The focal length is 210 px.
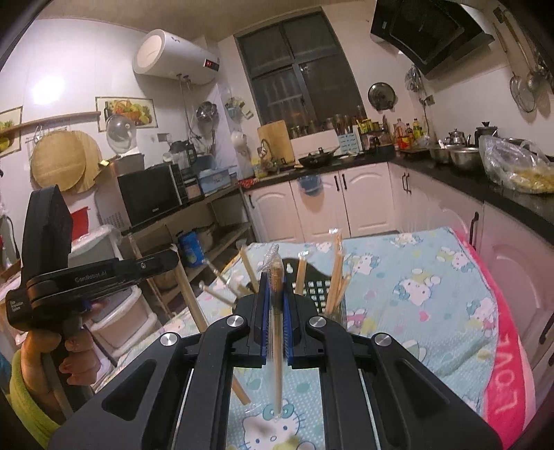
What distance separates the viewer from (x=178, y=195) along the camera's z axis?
116.6 cm

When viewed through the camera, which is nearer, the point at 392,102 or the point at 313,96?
the point at 392,102

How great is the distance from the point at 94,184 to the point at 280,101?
2.066 metres

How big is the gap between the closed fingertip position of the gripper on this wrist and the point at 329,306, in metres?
0.167

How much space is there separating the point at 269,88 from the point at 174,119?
1.190 m

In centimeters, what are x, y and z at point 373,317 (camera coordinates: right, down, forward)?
(18.6, 17.1, 34.6)

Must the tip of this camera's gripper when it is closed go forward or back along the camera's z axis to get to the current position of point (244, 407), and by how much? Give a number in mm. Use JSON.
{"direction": "forward", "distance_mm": 108}

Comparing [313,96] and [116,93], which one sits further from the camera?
[313,96]

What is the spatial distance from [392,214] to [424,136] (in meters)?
0.735

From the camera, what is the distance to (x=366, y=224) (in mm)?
1662

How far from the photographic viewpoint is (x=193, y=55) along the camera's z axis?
4.185 feet

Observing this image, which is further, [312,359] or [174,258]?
[174,258]

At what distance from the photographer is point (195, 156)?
4.414 feet

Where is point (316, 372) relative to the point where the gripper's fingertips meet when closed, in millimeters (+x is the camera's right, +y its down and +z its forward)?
(64, 195, 148)

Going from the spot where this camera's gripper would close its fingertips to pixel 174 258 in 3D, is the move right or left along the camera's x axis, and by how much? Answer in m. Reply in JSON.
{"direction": "left", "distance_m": 0.099}

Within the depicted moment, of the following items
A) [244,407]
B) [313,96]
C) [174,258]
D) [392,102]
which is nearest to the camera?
[174,258]

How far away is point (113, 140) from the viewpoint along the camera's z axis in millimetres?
1011

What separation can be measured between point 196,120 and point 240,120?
522 mm

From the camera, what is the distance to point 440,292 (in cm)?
32.4

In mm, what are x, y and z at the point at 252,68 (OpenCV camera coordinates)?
(-275, -1911, 2029)

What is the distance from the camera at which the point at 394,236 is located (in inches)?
24.07

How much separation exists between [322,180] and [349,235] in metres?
0.522

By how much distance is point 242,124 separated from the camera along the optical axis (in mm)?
2165

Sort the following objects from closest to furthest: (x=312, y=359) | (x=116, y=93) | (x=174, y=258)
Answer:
(x=312, y=359) → (x=174, y=258) → (x=116, y=93)

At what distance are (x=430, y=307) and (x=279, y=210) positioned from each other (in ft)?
5.163

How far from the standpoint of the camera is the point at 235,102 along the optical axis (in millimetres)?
1979

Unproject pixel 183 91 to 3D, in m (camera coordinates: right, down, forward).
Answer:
(-0.898, -1.330, 1.621)
